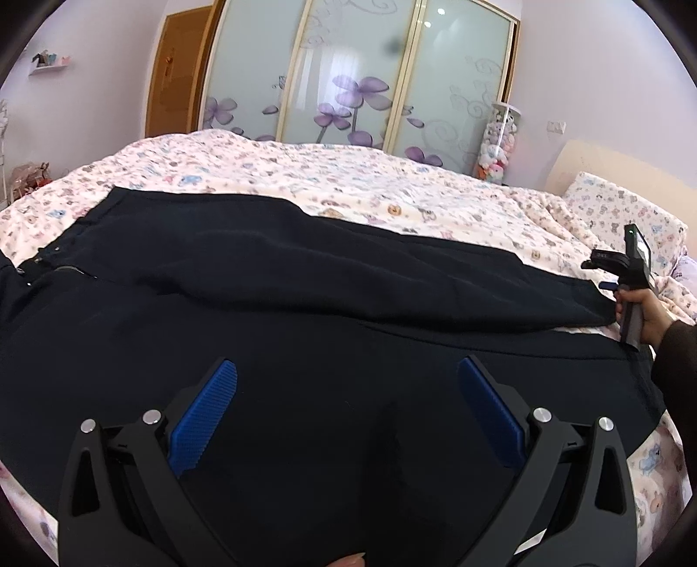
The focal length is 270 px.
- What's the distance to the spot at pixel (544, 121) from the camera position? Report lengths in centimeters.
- 123.3cm
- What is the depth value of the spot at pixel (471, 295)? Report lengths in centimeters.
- 22.8cm
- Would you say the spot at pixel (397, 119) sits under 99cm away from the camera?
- No
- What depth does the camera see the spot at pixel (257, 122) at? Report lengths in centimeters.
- 177.0cm
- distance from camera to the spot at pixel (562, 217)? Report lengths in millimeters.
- 805mm
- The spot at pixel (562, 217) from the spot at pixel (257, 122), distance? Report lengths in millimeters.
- 2128mm
